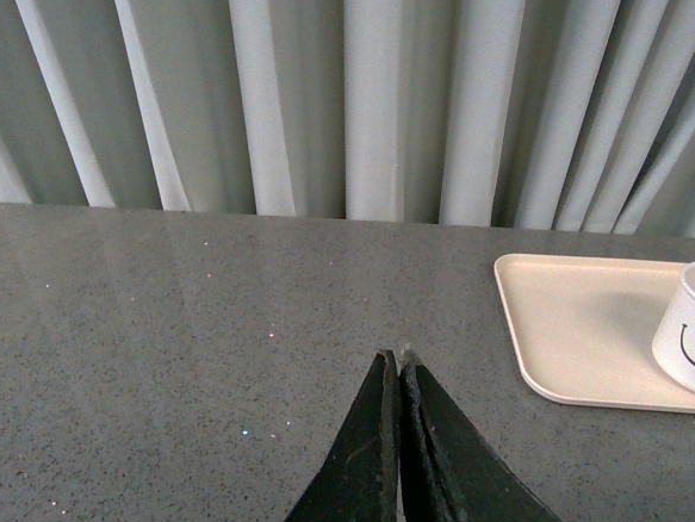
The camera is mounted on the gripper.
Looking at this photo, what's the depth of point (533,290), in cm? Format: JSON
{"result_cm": 52.6}
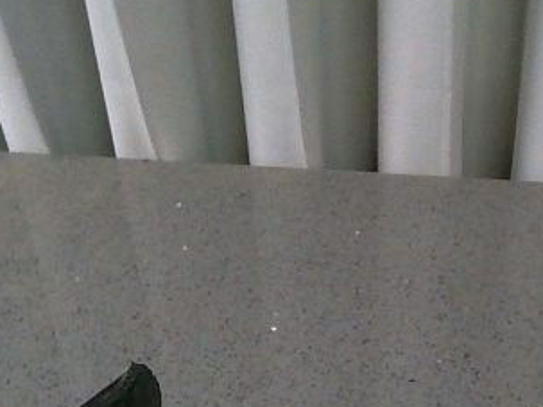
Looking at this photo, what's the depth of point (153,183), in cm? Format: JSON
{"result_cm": 71.7}
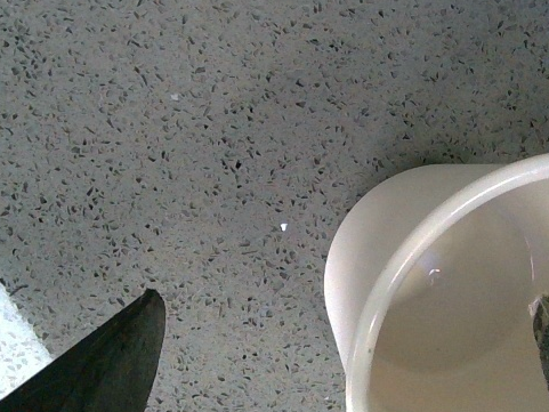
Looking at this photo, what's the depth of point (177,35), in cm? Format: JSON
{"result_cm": 16.4}
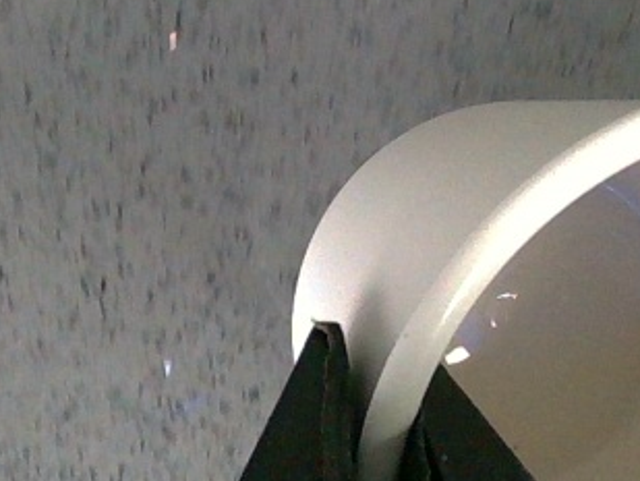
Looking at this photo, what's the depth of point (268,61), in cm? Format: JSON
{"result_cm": 21.9}
